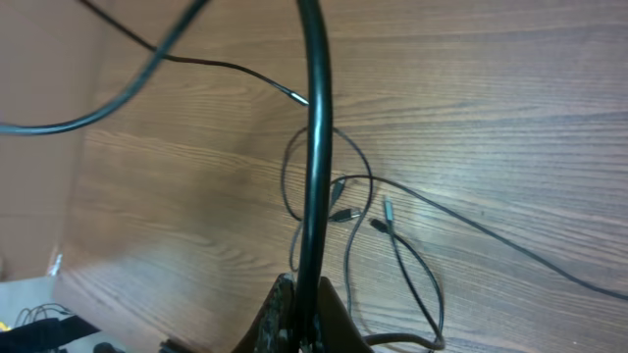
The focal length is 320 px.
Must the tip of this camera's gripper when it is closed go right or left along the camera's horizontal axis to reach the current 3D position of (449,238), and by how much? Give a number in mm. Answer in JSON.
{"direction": "right", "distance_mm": 179}

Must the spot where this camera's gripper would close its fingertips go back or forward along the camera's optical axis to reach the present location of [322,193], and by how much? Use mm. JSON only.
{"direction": "back", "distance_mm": 23}

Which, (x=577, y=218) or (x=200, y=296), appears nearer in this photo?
(x=577, y=218)

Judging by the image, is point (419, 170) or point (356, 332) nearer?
point (356, 332)

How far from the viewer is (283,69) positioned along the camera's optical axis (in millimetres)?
549

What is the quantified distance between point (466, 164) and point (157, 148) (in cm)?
58.5

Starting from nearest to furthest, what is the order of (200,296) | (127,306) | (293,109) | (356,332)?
1. (356,332)
2. (293,109)
3. (200,296)
4. (127,306)

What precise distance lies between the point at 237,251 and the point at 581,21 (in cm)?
57.4

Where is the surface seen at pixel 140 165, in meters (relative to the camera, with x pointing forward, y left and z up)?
(0.684, 0.368, 0.021)

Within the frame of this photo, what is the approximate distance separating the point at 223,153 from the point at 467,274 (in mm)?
438

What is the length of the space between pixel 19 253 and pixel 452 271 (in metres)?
0.901

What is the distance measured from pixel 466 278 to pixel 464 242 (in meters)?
0.045

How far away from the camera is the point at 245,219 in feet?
1.807

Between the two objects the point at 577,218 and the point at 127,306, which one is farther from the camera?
the point at 127,306

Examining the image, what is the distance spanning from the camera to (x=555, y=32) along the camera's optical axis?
1.253 feet

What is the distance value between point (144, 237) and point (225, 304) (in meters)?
0.241

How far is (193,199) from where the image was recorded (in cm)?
60.8

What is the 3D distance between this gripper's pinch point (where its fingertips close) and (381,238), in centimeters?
37.1

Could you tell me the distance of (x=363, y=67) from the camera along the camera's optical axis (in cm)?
48.5

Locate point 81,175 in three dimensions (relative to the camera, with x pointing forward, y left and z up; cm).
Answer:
(77.7, 56.5, 0.0)

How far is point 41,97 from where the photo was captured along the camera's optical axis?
0.707 metres

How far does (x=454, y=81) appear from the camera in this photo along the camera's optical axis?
0.427m

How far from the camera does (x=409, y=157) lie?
1.451 ft

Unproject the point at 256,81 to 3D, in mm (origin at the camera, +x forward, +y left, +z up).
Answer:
(571, 98, 167)

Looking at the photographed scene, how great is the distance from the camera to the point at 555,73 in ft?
1.239

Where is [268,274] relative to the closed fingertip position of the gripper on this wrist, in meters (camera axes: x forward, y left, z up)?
(0.425, 0.070, -0.127)

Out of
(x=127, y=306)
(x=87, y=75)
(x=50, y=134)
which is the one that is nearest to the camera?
(x=127, y=306)
